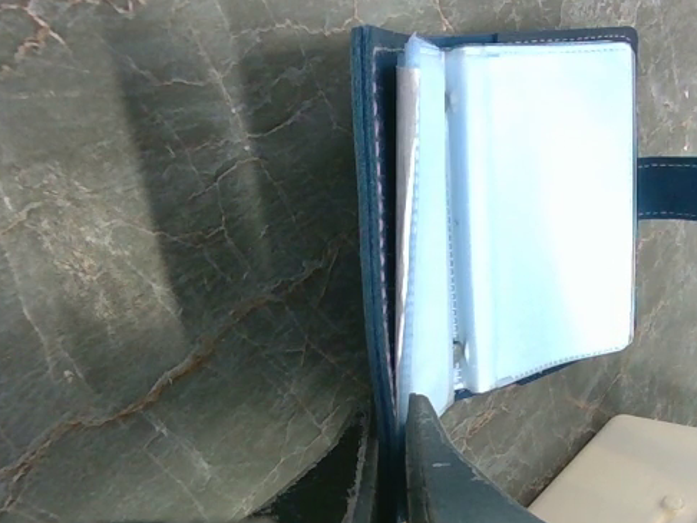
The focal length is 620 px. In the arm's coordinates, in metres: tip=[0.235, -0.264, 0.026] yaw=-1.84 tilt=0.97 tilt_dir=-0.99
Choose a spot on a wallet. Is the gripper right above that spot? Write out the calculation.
Wallet: pixel (506, 185)
Going straight down, the gripper lands at: (343, 392)
Offset right in the picture ≈ 0.028 m
Offset up in the picture ≈ 0.052 m
Picture right, in the arm's axes = (cos(yaw), sin(yaw)) = (cos(-1.84), sin(-1.84)) = (-0.266, -0.964)
Picture up, in the arm's axes = (-sin(yaw), cos(yaw)) = (0.964, -0.266)
Move = offset right × picture right + offset up × picture up = 0.028 × (-0.266, -0.964) + 0.052 × (0.964, -0.266) = (0.043, -0.041) m
Target = tip + move = (0.235, -0.264) + (0.043, -0.041) = (0.278, -0.305) m
Distance to move = √(0.043² + (-0.041)²) = 0.059 m
Lined up (within 0.02 m)? 0.059 ≥ 0.02, so no
